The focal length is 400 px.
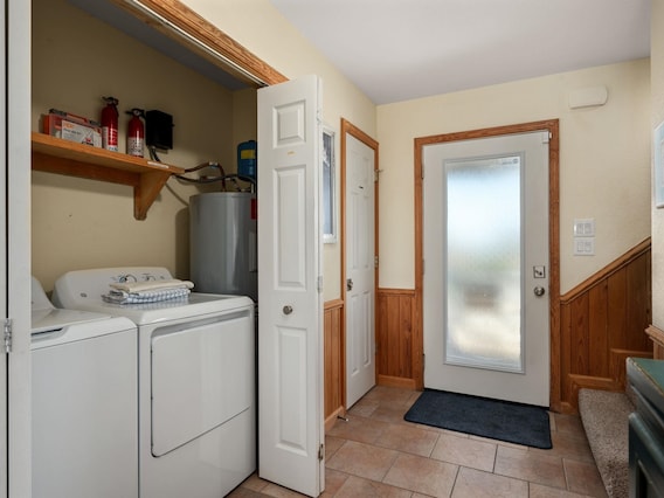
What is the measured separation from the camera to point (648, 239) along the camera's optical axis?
271 centimetres

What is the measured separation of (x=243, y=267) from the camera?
2.30 meters

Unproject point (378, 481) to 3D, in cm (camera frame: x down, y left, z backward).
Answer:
(121, -24, -211)

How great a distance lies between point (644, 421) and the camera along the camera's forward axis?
0.74 metres

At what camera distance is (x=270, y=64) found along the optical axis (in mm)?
2121

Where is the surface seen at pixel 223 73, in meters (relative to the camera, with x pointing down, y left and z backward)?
(-1.24, 0.76, -2.84)

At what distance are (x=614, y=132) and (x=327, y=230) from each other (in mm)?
2116

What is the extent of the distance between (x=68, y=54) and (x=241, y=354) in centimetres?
176

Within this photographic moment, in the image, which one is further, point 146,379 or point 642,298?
point 642,298

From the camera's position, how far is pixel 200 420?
1.80m

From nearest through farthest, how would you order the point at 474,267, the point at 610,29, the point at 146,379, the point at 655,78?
the point at 146,379, the point at 655,78, the point at 610,29, the point at 474,267

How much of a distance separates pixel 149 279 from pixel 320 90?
1.36 metres

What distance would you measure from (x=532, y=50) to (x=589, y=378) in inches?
90.1

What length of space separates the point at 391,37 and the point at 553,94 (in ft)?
4.53

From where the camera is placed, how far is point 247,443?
209cm

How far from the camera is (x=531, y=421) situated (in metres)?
2.79

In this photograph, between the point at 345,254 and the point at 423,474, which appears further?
the point at 345,254

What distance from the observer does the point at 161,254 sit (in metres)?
2.55

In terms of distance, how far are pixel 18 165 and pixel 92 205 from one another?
130cm

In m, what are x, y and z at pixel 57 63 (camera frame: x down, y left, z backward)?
(-0.92, 1.36, -2.02)

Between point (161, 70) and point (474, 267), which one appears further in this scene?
point (474, 267)

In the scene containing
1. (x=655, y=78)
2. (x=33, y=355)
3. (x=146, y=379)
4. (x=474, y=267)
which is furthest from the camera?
(x=474, y=267)

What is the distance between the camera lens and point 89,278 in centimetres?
194
